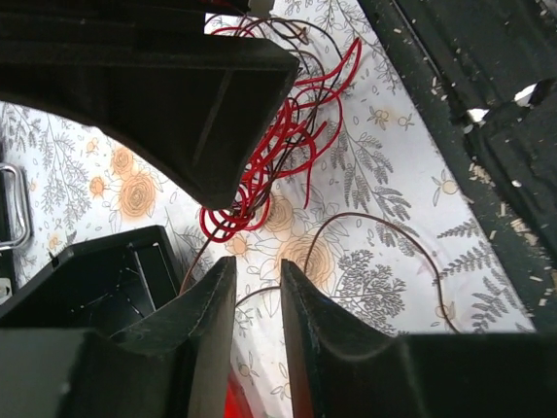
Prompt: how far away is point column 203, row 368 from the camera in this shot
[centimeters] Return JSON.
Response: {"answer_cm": 7.8}

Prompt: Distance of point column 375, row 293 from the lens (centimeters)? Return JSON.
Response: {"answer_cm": 23.9}

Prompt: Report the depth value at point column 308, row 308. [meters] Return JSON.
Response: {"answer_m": 0.093}

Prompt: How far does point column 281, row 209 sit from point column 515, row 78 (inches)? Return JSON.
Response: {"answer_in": 6.4}

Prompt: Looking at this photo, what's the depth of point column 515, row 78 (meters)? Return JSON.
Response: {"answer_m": 0.229}

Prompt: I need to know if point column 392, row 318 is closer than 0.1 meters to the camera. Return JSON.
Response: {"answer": false}

